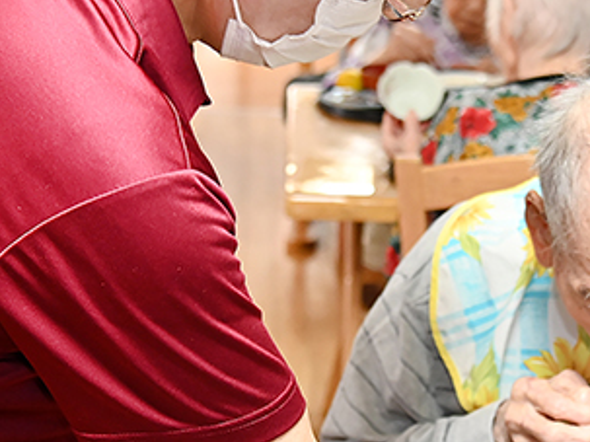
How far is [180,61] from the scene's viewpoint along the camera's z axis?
40.9 inches

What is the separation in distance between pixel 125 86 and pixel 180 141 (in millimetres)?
53

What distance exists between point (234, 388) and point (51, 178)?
19 cm

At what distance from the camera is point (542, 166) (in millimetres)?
1371

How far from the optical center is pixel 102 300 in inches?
36.2

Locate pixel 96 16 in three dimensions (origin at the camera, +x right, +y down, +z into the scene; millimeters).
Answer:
(-137, -142, 963)

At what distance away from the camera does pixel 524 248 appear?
152 centimetres

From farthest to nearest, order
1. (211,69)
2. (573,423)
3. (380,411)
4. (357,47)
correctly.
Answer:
(211,69)
(357,47)
(380,411)
(573,423)

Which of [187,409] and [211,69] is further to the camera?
[211,69]

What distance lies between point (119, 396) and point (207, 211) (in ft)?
0.48

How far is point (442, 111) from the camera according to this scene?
8.51 feet

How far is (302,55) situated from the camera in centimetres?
113

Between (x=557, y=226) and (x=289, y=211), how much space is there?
4.13 feet

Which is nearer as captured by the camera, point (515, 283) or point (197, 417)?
point (197, 417)

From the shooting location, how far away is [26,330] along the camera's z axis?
0.94 m

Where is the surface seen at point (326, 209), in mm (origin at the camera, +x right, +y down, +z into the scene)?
(58, -22, 2540)

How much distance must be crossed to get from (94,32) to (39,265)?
0.17m

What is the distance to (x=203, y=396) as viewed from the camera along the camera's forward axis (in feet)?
3.14

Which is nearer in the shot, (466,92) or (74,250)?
(74,250)

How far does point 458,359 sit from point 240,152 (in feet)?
14.2

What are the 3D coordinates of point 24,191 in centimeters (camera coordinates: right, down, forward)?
(-18, -2, 91)

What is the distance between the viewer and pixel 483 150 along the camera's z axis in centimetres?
252

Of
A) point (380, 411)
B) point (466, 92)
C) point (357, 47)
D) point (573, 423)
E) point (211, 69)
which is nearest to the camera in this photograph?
point (573, 423)
